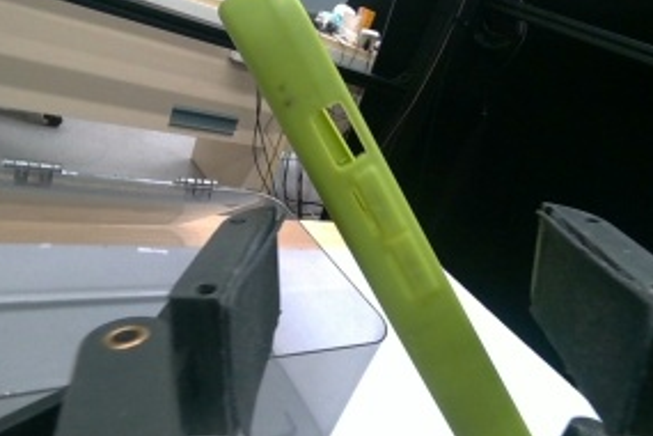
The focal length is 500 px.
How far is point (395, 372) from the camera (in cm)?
42.1
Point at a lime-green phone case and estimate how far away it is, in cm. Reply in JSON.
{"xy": [264, 19], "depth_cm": 9.0}
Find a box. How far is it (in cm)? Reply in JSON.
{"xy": [26, 251], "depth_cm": 31.7}
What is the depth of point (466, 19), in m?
1.434
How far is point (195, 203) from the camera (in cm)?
36.6
